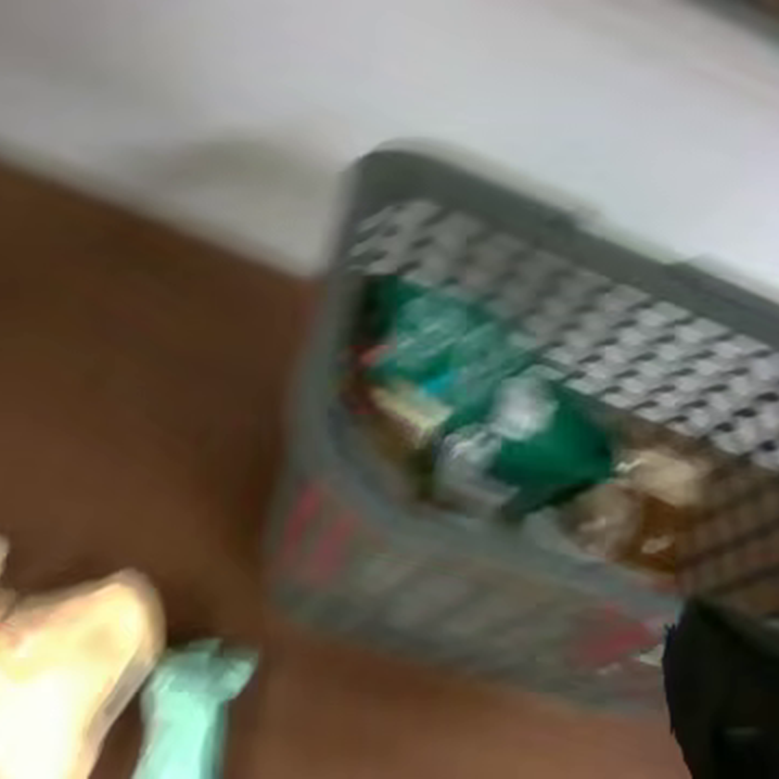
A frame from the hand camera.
Relative to the gripper, the pale teal wipes packet is on the left.
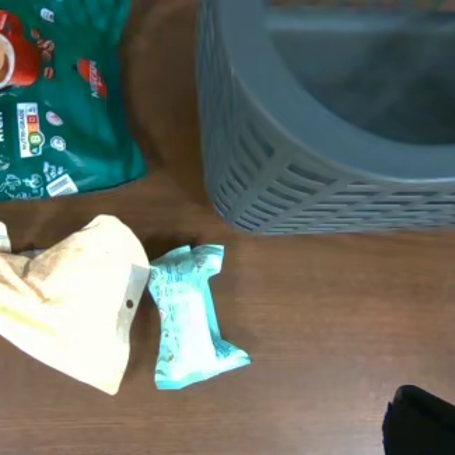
Relative to the gripper, the teal packet at (198,356) is on the right.
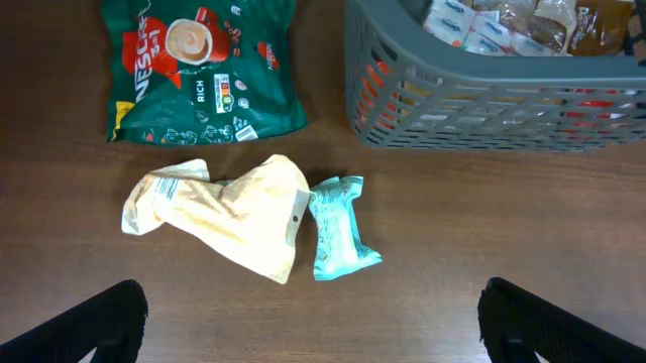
Relative to the gripper, the teal packet at (344,256) is on the right.
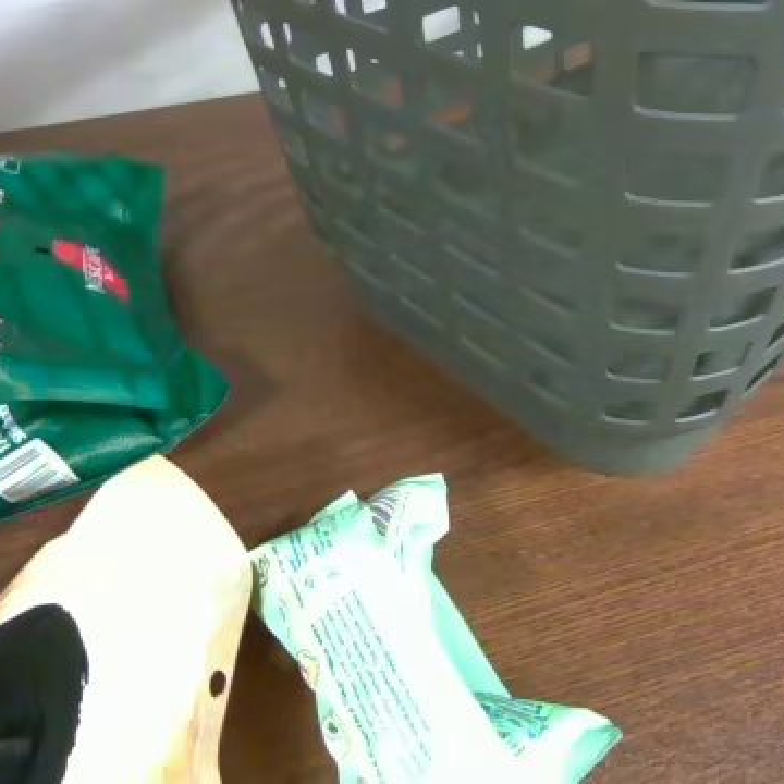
Relative to the gripper, the mint green packet at (425,721) is on the left.
